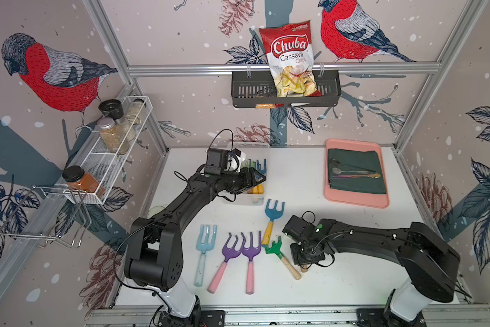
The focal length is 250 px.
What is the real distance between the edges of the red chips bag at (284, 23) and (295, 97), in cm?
24.2
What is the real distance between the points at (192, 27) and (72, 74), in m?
0.405
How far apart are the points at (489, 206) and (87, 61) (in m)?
1.346
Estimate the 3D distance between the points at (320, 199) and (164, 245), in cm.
70.6
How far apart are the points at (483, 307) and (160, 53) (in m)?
1.409
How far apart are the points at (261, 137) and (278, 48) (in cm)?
49.7
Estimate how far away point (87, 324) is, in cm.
76.2
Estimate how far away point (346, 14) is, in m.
0.842
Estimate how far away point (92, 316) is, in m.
0.778
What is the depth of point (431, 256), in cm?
48.6
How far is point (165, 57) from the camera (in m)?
0.929
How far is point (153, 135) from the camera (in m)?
1.180
